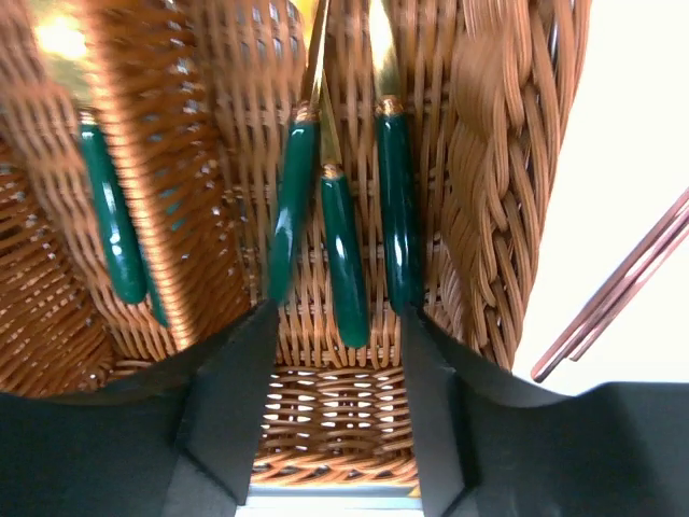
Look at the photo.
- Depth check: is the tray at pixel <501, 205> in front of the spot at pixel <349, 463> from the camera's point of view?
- Yes
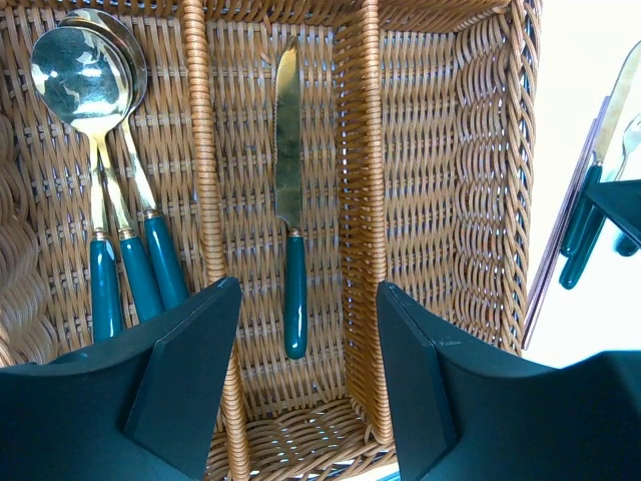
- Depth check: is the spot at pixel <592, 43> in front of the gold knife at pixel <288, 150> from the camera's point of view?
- No
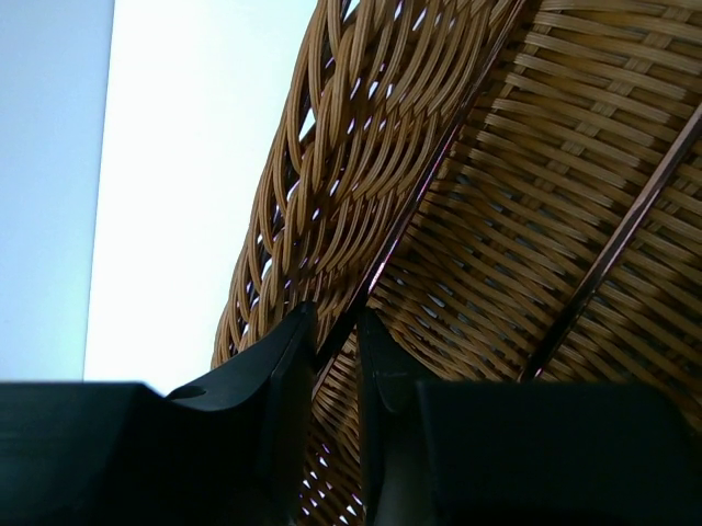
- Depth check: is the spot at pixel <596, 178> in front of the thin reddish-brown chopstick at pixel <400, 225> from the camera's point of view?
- Yes
